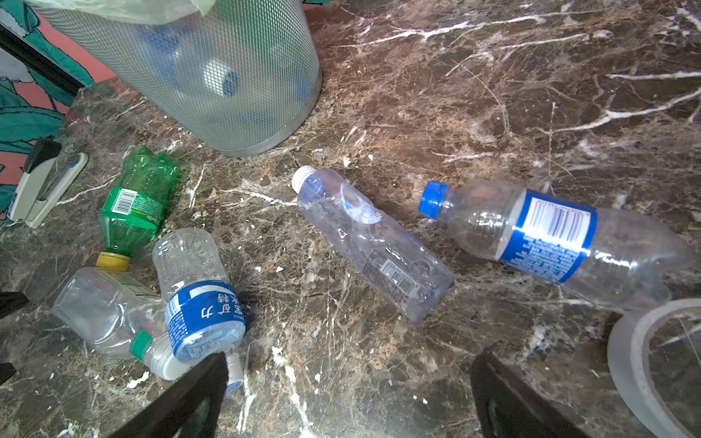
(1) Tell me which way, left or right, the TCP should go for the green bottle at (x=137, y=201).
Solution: Left.
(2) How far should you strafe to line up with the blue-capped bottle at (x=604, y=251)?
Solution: 6.3 in to the right.
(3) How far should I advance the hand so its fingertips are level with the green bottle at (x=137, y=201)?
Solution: 9.5 in.
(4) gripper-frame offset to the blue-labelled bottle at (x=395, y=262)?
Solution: 1.5 in to the right, 0.8 in down and 3.8 in forward.
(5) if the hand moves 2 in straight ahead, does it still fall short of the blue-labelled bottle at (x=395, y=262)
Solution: Yes.
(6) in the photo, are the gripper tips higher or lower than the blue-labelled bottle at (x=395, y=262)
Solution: Lower.
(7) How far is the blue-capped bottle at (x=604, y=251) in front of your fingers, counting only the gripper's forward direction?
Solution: 2.6 in.
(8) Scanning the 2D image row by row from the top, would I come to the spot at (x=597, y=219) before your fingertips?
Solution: Yes.
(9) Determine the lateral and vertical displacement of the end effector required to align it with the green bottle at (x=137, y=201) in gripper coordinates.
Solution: 10.7 in to the left and 1.1 in down.
